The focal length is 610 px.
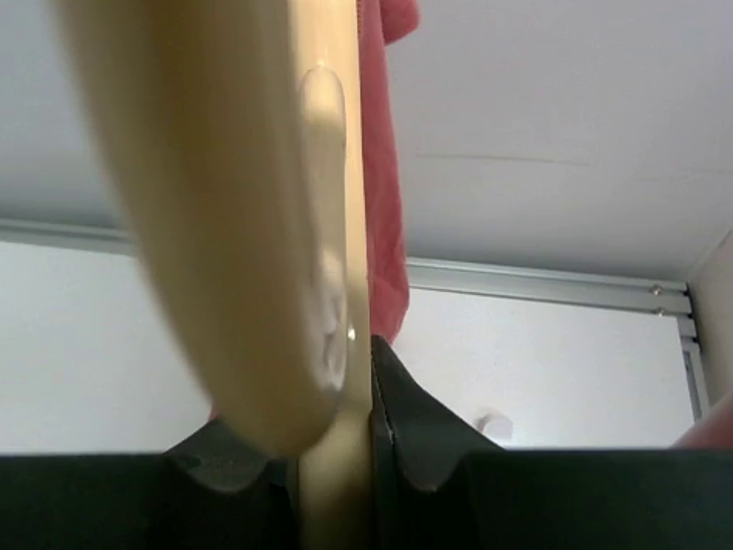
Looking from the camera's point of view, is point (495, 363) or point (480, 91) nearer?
point (480, 91)

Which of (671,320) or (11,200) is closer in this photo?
(671,320)

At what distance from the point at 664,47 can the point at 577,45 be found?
63 mm

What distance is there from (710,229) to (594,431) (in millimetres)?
239

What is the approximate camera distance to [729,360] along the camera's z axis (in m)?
0.620

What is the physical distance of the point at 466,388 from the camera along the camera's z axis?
63.5 cm

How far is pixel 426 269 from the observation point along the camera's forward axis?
0.704 m

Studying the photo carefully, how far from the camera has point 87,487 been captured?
0.032 meters

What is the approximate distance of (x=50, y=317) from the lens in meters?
0.662

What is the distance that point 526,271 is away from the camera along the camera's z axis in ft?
2.307

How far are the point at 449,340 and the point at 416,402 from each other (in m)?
0.570

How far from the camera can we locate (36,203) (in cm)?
73.3

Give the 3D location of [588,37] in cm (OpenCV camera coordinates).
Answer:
(16.9, -18.1, 46.2)

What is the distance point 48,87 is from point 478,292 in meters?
0.495

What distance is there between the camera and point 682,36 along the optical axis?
451mm

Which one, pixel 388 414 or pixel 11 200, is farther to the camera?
pixel 11 200

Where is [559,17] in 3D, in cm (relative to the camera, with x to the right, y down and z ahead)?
(14.4, -19.2, 45.1)
